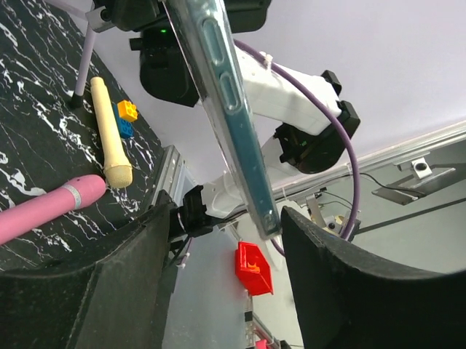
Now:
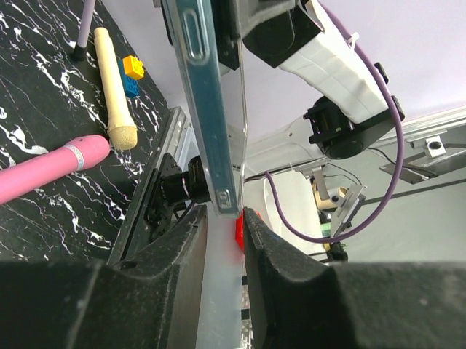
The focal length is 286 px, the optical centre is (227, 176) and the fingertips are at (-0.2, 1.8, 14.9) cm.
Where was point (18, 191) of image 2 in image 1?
[17, 231]
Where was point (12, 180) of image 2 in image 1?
[11, 220]
